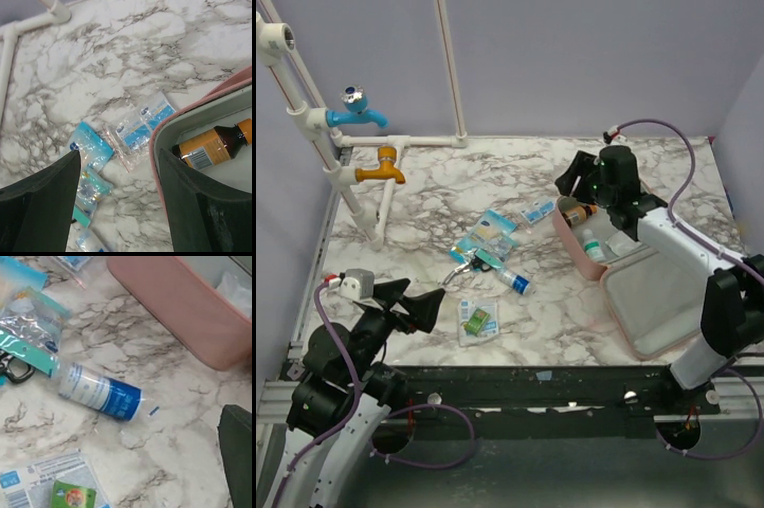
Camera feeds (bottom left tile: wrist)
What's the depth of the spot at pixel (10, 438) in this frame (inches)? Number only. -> 15.6
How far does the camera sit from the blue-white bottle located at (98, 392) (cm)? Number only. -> 43.5
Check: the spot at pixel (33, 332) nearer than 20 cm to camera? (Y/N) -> N.
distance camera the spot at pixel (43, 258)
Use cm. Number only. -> 54.5
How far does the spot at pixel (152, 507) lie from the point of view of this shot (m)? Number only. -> 0.424
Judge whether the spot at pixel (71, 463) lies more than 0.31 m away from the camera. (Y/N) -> Y.
